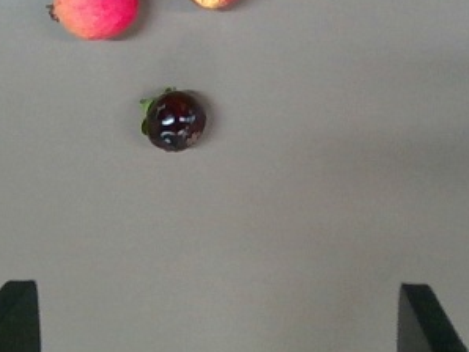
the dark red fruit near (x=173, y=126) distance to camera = 59.2 centimeters
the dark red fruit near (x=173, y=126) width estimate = 6.0 centimeters
